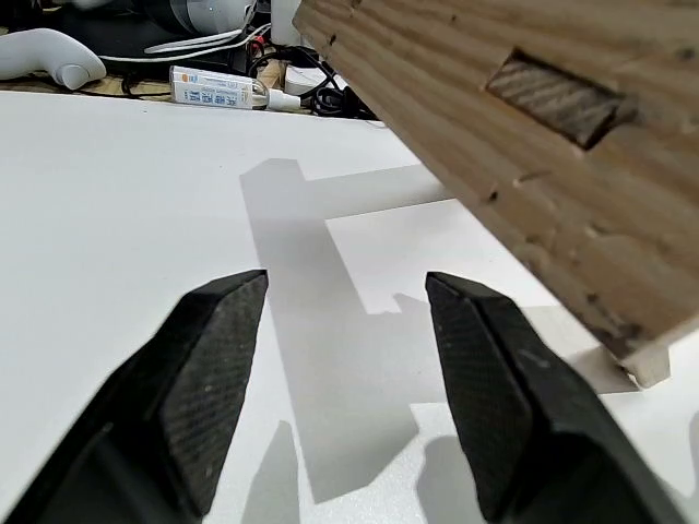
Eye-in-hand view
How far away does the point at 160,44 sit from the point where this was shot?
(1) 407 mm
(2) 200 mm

(1) 407 mm

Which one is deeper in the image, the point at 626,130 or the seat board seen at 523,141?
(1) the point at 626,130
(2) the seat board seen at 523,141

(2) the seat board seen at 523,141

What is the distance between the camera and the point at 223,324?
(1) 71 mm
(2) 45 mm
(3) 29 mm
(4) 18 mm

(1) 71 mm

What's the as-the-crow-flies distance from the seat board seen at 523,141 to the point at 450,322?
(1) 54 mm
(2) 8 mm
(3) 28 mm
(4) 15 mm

(1) 54 mm

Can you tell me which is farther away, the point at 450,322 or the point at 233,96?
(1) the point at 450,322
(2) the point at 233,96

(2) the point at 233,96

